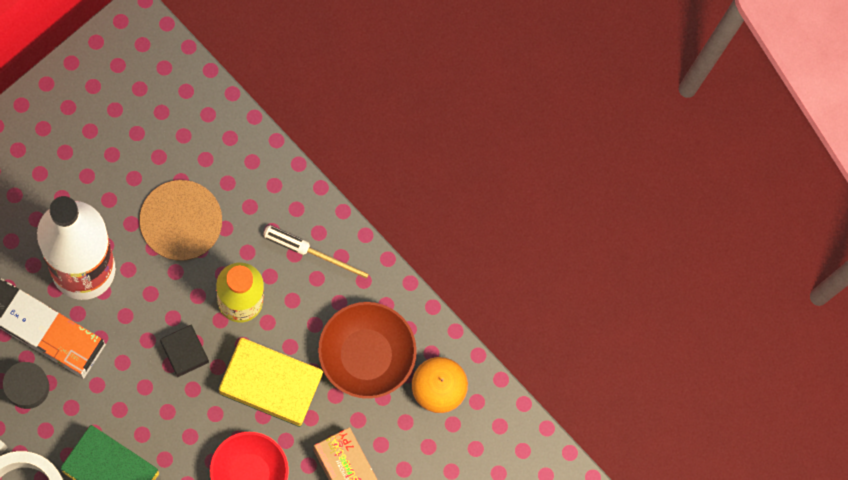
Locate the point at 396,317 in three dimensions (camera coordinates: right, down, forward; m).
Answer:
(-0.033, 0.092, 2.725)

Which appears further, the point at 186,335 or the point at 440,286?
the point at 440,286

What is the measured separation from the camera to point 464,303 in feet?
11.38

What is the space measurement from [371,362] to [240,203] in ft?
0.82

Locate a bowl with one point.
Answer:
(367, 350)

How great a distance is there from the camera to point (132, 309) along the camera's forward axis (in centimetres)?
273.4

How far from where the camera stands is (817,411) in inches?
136.72

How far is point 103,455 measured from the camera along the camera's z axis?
2.66m

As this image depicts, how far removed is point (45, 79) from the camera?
2.79 metres

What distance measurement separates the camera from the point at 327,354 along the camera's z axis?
2721mm

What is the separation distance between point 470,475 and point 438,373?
0.13 m

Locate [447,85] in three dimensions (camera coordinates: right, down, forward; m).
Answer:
(0.036, -0.238, 3.543)

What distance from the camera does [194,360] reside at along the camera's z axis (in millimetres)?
2703

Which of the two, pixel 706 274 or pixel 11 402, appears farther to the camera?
pixel 706 274

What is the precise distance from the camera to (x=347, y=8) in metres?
3.56

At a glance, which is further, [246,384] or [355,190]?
[355,190]

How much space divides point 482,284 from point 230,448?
2.842ft

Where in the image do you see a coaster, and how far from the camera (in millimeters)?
(181, 220), 2759 millimeters

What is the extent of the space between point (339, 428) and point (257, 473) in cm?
11.1
